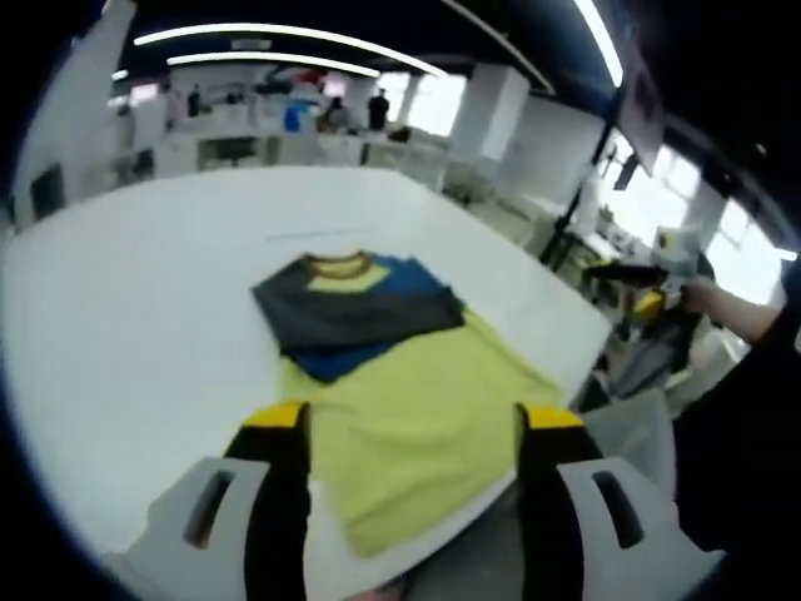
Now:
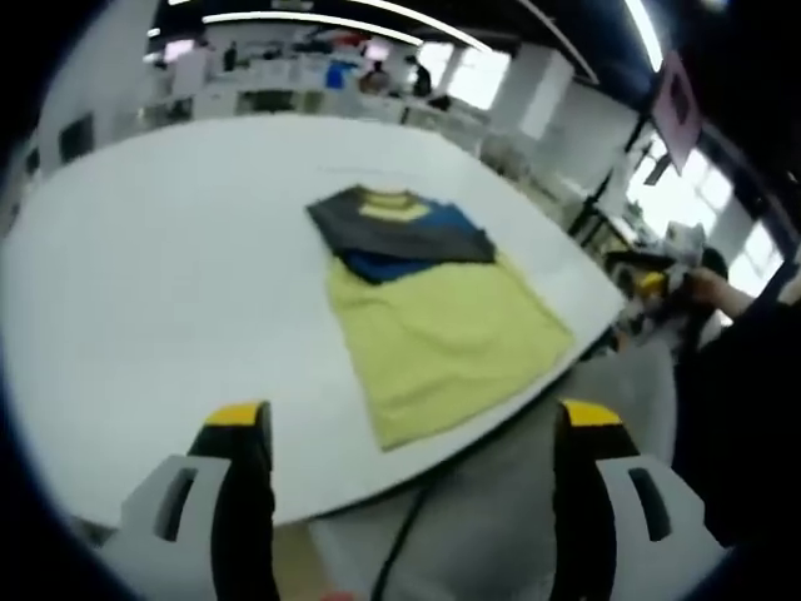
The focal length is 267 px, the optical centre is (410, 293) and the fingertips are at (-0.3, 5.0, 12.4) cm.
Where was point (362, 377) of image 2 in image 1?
[327, 497]
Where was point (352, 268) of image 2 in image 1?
[302, 367]
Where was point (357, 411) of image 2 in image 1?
[328, 528]
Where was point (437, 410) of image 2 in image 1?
[413, 515]
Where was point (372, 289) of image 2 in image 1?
[326, 389]
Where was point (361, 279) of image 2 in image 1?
[312, 379]
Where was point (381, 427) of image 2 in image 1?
[356, 541]
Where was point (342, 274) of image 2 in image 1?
[292, 374]
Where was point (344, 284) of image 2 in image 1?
[295, 386]
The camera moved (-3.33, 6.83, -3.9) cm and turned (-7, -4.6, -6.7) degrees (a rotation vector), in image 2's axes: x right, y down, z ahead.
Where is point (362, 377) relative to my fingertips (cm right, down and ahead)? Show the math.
In image 1: (327, 497)
Lens distortion: too large to triangulate
Depth: about 24.8 cm
Right of the camera: about -4.7 cm
Down from the camera: about 8.2 cm
Offset = (right, down, depth) - fingertips = (-4.7, 8.2, 24.8) - (-0.3, 5.0, 12.4) = (-4.4, 3.2, 12.4) cm
Between the fingers? no
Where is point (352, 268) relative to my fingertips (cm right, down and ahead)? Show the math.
In image 1: (302, 367)
Lens distortion: too large to triangulate
Depth: about 33.2 cm
Right of the camera: about -7.4 cm
Down from the camera: about -3.1 cm
Offset = (right, down, depth) - fingertips = (-7.4, -3.1, 33.2) - (-0.3, 5.0, 12.4) = (-7.1, -8.1, 20.8) cm
Between the fingers? no
